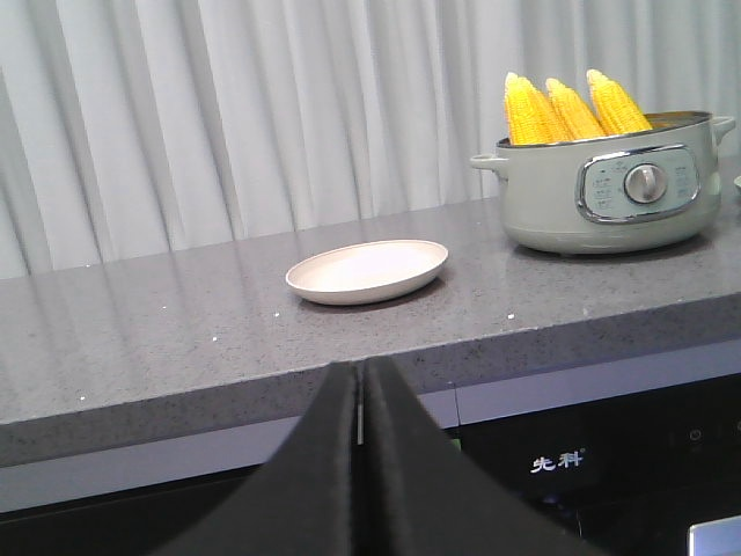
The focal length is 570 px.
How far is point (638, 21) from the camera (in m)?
1.060
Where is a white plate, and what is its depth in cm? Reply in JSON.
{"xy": [376, 271], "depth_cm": 72.4}
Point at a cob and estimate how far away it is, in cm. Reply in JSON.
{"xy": [621, 116], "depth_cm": 73.7}
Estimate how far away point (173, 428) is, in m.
0.505
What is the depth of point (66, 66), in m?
1.047
